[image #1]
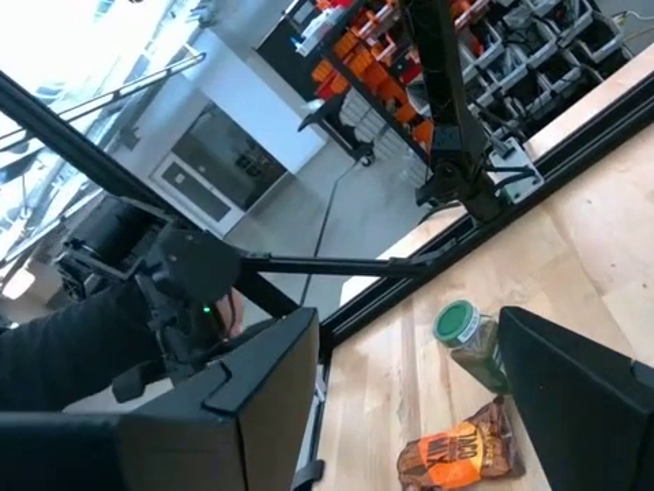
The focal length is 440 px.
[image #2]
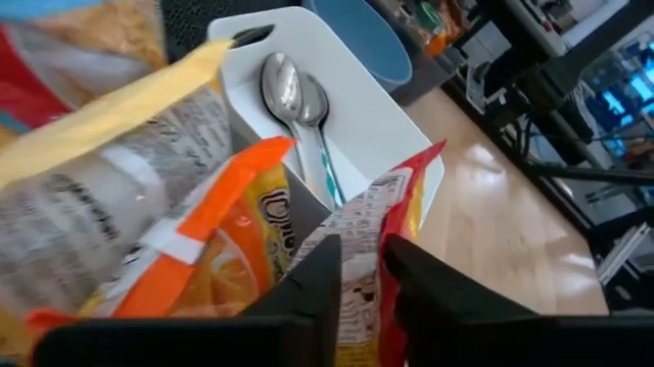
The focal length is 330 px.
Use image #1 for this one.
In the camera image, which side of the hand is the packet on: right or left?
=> right
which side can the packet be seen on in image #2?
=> left
